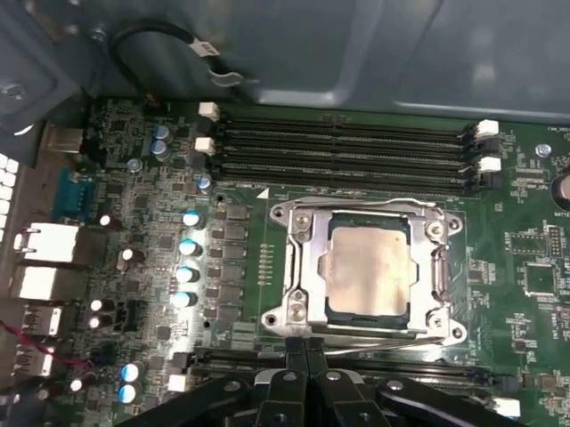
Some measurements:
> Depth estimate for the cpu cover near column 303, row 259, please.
approximately 7.1 in
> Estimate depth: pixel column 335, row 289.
approximately 6.9 in
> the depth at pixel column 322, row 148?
approximately 7.6 in
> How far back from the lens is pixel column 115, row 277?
approximately 7.2 in
